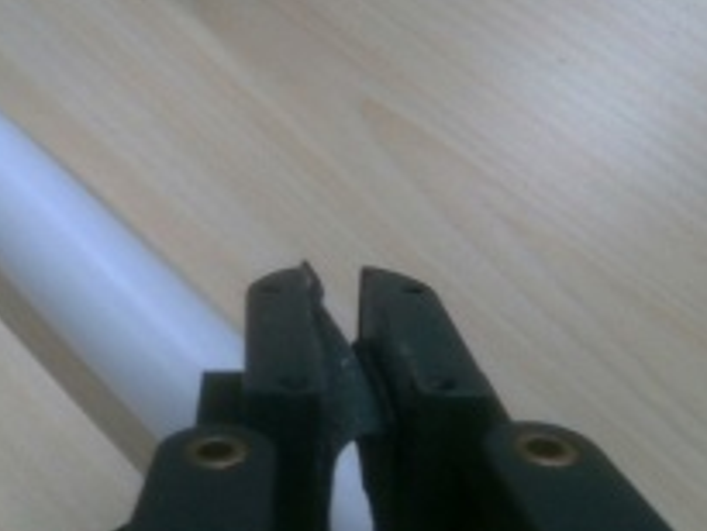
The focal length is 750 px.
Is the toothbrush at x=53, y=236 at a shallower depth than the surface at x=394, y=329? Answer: no
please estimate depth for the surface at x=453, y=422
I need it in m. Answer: I'd say 0.075 metres.
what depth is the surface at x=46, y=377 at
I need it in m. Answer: The surface at x=46, y=377 sits about 0.152 metres away.
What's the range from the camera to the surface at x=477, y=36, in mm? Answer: The camera is 243 millimetres from the surface at x=477, y=36.
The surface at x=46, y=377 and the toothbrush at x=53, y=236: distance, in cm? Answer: Somewhere around 3.0 centimetres.
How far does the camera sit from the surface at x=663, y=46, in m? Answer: I'd estimate 0.263 metres.
